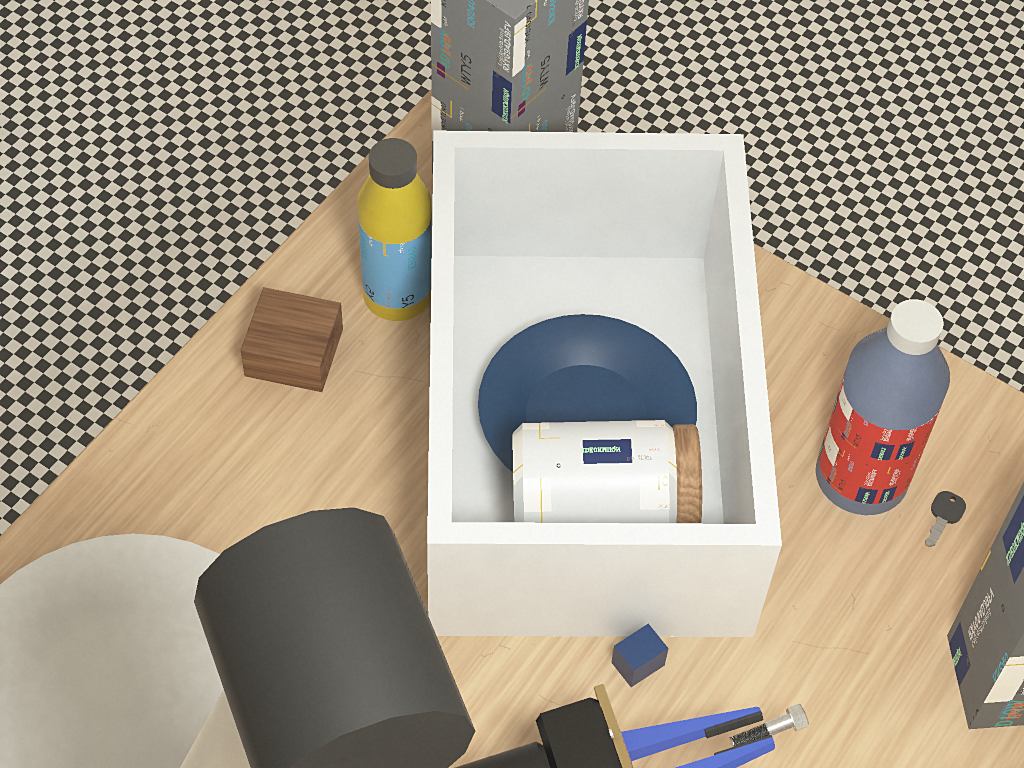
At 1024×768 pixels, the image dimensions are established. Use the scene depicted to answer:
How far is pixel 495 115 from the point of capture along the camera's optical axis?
1.293 meters

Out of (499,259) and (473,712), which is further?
(499,259)

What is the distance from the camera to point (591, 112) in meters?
2.590

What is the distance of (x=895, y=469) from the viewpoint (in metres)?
1.217

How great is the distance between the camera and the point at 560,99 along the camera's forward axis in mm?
1327

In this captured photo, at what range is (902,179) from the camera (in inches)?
100.17

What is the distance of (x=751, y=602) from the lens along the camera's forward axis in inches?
46.27

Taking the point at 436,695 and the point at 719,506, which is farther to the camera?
the point at 719,506

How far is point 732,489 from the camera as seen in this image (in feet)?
3.993

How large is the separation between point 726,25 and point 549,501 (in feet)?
5.348

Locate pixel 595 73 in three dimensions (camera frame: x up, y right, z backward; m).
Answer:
(0.413, 0.111, -2.626)

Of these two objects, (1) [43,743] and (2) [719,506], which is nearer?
(1) [43,743]

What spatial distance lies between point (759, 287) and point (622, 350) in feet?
0.384

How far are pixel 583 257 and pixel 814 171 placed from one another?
1245mm

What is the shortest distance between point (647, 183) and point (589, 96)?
4.366ft

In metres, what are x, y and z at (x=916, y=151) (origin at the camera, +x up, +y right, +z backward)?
(0.303, 0.527, -2.570)

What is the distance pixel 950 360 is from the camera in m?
1.331
